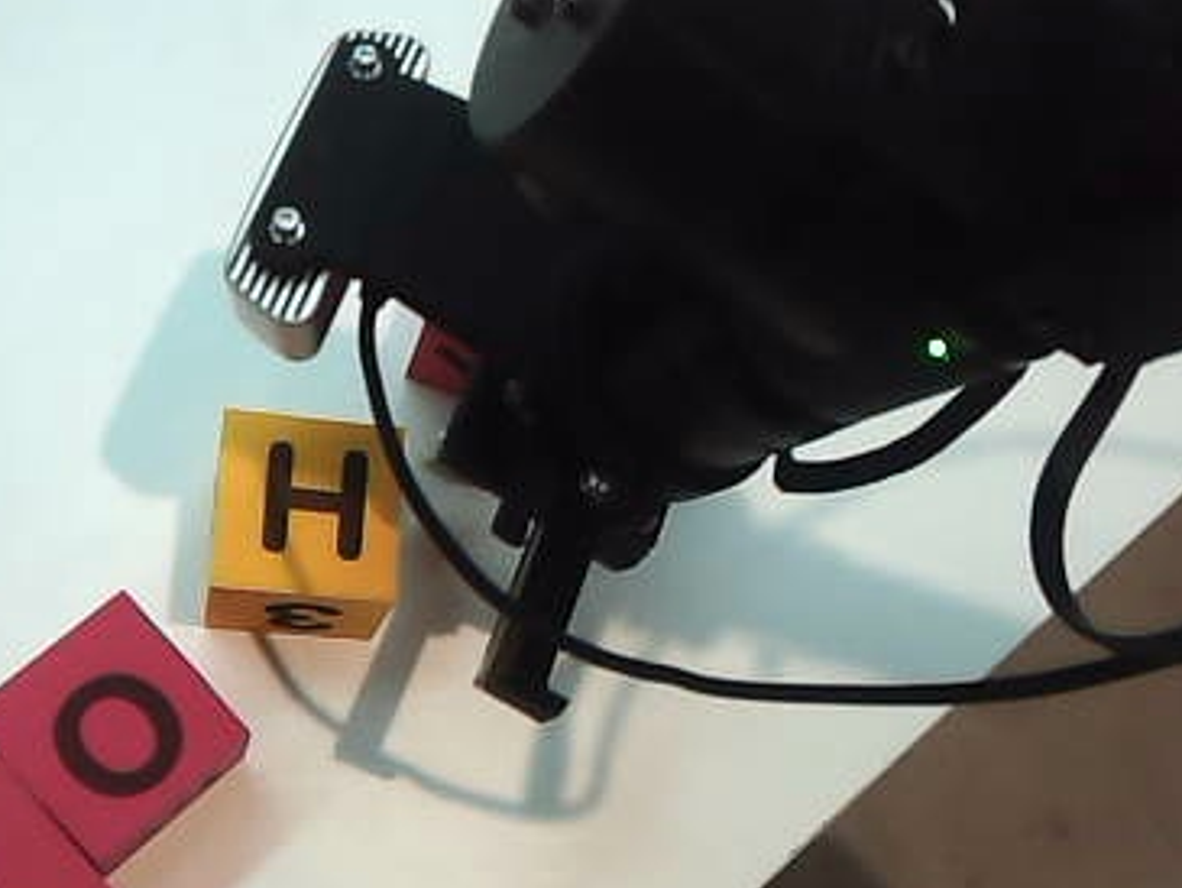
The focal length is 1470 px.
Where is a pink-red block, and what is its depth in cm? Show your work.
Pixel: (108, 724)
Edges: (42, 652), (179, 808)
Span in the image = sqrt((179 - 42)^2 + (808 - 652)^2) = 208 px
Real span ≈ 5.3 cm
Depth = focal length * real span / span in the image = 1470 * 5.3 / 208 = 37.5 cm
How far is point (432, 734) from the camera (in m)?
0.44
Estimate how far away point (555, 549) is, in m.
0.34
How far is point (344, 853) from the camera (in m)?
0.43
